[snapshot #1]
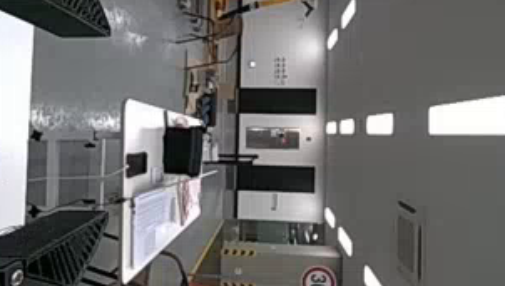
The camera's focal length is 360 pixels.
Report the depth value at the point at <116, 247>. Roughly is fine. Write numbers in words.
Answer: two hundred sixty-four centimetres
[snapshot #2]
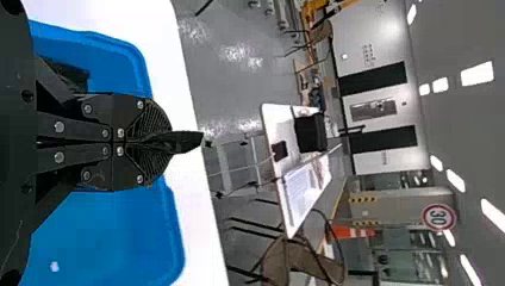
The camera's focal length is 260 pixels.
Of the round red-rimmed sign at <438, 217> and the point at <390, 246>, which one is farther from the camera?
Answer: the point at <390, 246>
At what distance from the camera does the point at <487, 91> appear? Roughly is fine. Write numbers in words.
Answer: three hundred seventy-five centimetres
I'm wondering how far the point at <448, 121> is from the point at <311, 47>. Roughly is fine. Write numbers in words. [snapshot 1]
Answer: six hundred thirty-six centimetres
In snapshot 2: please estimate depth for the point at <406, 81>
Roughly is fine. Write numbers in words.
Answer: seven hundred ninety-two centimetres
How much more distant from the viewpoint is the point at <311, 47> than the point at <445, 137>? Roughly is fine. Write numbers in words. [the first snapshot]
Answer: five hundred eighty-seven centimetres
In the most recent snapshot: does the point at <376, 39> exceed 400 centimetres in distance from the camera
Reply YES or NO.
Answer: YES
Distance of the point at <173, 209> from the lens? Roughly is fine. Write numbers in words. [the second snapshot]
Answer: thirty-six centimetres
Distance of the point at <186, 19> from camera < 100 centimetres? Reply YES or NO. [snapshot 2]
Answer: NO
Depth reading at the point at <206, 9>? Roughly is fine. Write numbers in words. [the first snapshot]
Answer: five hundred fifty-four centimetres
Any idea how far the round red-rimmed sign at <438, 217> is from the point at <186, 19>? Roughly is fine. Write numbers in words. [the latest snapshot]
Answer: four hundred seventy-two centimetres
